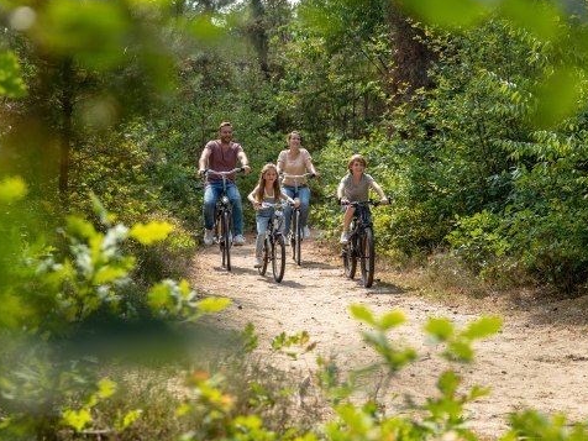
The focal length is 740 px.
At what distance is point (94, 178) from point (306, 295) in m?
2.83

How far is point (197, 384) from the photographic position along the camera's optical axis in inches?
70.6

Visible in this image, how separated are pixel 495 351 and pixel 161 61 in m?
5.41

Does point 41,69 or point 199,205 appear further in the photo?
point 199,205

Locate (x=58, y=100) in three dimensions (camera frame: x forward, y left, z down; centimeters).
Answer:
(185, 58, -29)

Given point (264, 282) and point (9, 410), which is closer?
point (9, 410)

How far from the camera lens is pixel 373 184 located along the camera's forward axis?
9.84m

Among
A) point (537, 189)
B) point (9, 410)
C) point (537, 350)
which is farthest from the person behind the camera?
point (537, 189)

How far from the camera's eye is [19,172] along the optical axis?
5.24 ft

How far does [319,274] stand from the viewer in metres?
11.2

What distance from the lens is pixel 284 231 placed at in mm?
10942

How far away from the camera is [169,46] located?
142cm

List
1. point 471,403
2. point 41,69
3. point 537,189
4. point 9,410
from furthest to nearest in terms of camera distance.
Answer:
point 537,189
point 471,403
point 9,410
point 41,69

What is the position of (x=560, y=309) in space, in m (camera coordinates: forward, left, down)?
(7.74, -2.87, 0.96)

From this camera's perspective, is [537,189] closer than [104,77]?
No

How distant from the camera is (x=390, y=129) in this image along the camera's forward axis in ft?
49.5

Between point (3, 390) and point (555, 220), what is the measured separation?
7221 mm

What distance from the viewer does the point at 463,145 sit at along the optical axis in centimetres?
1142

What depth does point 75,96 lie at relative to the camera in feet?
5.90

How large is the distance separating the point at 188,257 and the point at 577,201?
5.58m

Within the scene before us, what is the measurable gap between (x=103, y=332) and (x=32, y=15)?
82cm

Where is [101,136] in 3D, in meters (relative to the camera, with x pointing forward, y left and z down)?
(2.38, 0.61, -0.27)

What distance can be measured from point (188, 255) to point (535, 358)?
638 centimetres
